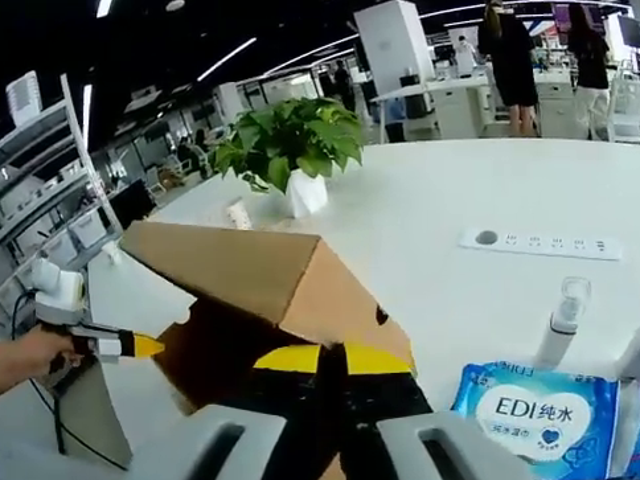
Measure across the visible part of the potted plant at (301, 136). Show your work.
Real size ≈ 28.1 cm
Endpoints: (260, 190), (330, 99)
Apparent size = sqrt((330 - 260)^2 + (190 - 99)^2) = 115 px
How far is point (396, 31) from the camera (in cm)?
446.8
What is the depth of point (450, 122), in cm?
287.7
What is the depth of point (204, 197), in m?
1.294
